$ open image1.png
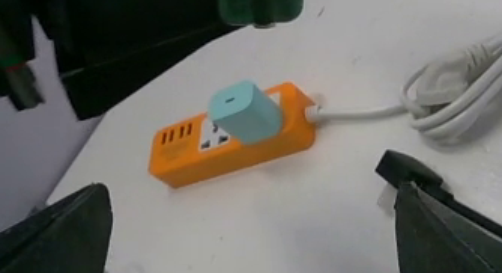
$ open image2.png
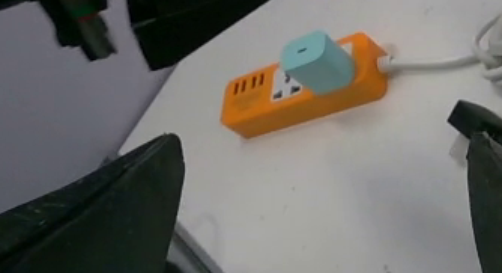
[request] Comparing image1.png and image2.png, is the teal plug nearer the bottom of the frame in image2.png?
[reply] No.
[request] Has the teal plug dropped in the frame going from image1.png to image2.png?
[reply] No.
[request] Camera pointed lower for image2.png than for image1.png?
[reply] Yes.
